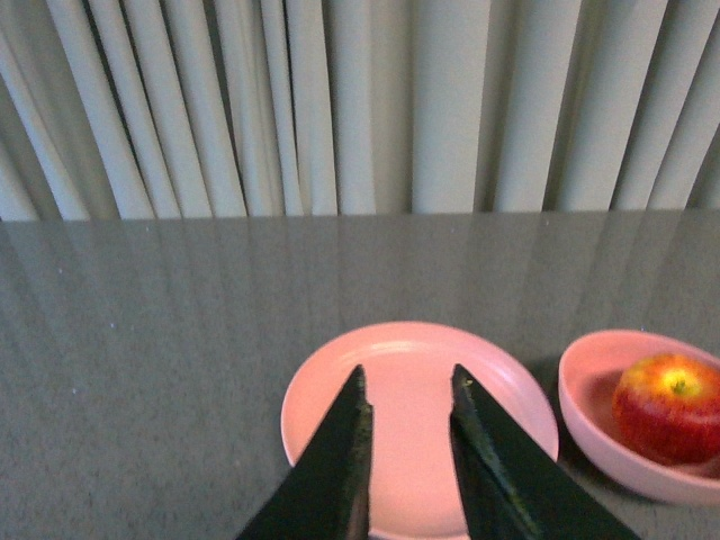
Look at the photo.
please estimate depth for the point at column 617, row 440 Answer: 31.6cm
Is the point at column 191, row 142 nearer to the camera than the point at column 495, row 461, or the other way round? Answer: The point at column 495, row 461
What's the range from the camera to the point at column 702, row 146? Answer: 62.9cm
